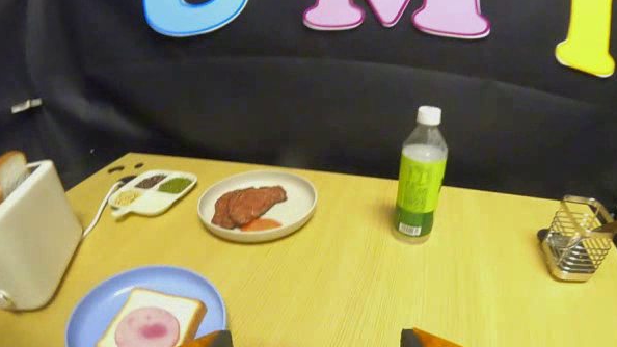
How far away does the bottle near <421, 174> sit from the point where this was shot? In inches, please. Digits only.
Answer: 16.2
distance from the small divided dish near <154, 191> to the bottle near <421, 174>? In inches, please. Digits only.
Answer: 19.7
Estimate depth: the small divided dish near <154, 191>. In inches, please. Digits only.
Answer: 24.8
